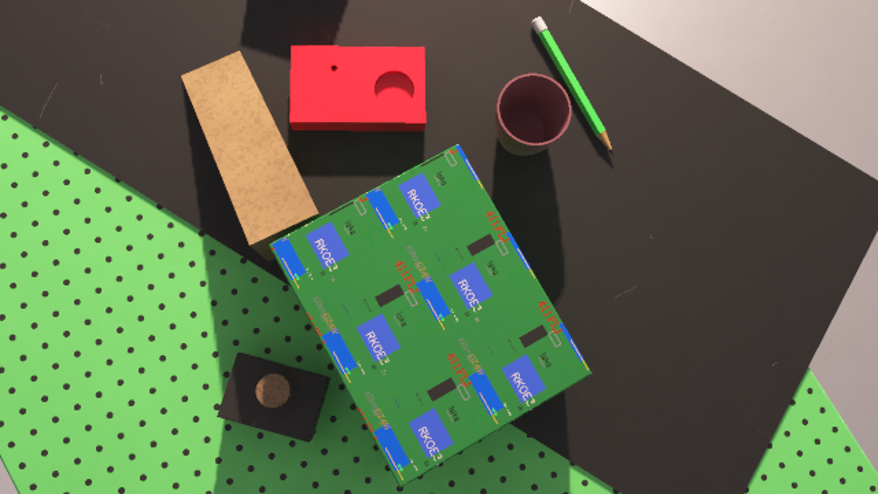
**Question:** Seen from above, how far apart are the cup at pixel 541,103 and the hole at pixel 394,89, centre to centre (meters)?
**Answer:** about 0.095 meters

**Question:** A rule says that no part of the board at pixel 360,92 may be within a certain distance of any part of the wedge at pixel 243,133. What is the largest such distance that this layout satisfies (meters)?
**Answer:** about 0.009 meters

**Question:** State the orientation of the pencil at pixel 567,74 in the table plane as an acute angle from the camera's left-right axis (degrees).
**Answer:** about 62 deg

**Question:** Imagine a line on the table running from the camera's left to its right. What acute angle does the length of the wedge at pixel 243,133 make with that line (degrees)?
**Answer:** about 63 deg

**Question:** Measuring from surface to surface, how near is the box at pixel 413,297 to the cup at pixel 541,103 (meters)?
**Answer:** about 0.036 meters

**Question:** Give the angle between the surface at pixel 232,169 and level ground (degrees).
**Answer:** about 26 deg

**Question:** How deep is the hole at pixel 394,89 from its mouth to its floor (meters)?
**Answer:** about 0.006 meters

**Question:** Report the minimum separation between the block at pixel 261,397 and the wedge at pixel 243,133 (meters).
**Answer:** about 0.064 meters

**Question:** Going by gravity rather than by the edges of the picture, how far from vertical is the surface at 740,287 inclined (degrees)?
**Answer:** about 90 deg

